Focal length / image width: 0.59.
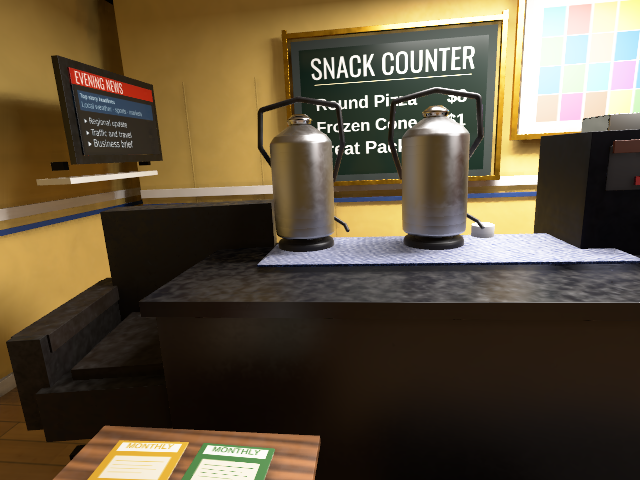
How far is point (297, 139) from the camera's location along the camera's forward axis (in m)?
1.714

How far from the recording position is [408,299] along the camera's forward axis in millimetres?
1270

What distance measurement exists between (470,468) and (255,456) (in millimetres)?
841

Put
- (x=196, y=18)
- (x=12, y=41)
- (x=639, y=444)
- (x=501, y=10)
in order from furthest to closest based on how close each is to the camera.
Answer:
(x=196, y=18) → (x=501, y=10) → (x=12, y=41) → (x=639, y=444)

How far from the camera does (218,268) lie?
1.736 m

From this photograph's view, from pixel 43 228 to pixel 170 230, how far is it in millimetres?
1242

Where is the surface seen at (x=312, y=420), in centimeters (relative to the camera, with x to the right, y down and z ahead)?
(-2.8, 68.1, 144.9)

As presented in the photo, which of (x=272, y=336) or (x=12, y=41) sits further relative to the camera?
(x=12, y=41)

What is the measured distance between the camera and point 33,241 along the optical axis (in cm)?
255.8

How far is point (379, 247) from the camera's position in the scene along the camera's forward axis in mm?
1844

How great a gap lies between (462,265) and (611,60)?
7.239 feet

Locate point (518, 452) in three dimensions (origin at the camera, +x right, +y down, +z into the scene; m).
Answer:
(0.711, 0.761, 1.374)

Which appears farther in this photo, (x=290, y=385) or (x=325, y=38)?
(x=325, y=38)

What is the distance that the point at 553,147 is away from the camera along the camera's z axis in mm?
1875

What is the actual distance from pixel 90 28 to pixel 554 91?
3.618 m

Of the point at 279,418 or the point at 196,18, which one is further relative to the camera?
the point at 196,18

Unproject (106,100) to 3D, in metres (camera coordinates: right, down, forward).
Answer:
(-1.354, -0.885, 2.436)

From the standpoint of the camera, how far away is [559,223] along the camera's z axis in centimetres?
183.0

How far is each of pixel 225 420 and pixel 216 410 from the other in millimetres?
54

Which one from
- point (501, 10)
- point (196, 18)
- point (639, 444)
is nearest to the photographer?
point (639, 444)

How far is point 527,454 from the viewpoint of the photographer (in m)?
1.372

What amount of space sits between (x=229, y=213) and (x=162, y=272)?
0.499 metres

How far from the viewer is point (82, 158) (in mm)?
2239
